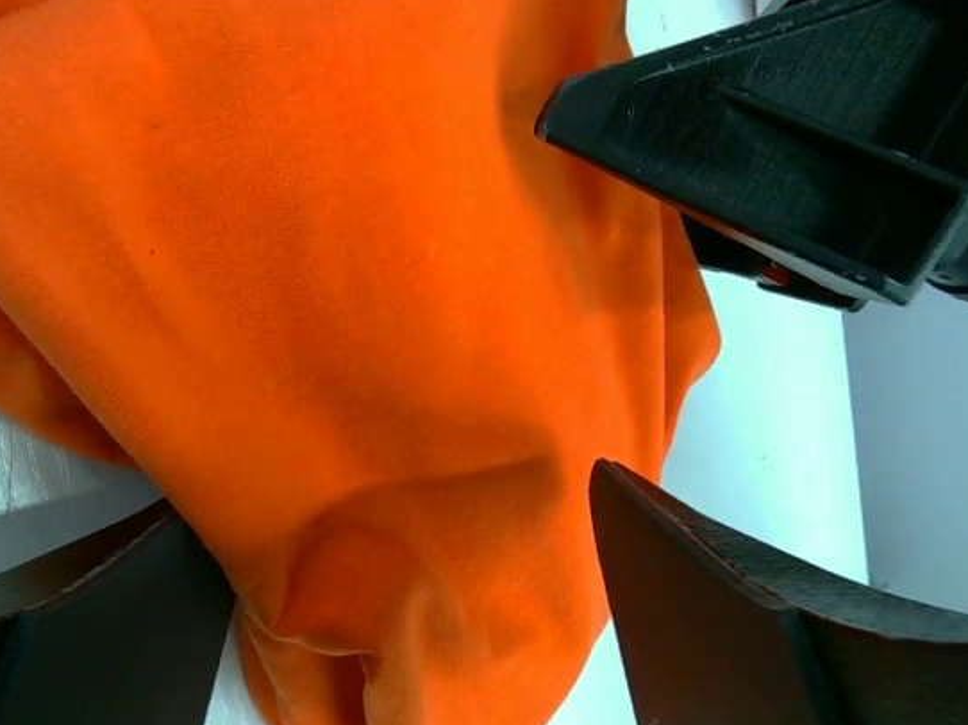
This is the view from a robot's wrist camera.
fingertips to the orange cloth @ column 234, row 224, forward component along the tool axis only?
16 millimeters.
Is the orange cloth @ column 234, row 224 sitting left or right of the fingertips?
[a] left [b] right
a
